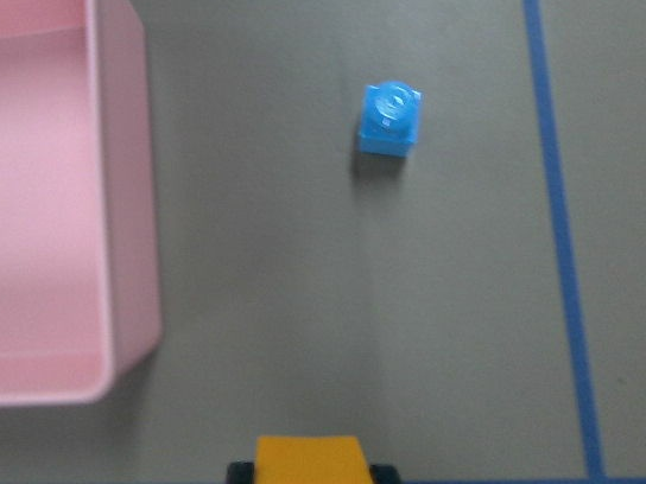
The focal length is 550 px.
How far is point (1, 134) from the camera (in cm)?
38.3
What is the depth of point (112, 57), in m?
0.300
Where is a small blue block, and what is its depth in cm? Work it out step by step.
Pixel: (388, 131)
Opposite edges: (362, 114), (418, 121)
Size in the image = √((418 − 362)² + (121 − 114)²) = 56 px
Actual size ≈ 3.2 cm
Depth = focal length × actual size / size in the image = 550 × 3.2 / 56 = 31.4 cm
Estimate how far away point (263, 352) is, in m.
0.341
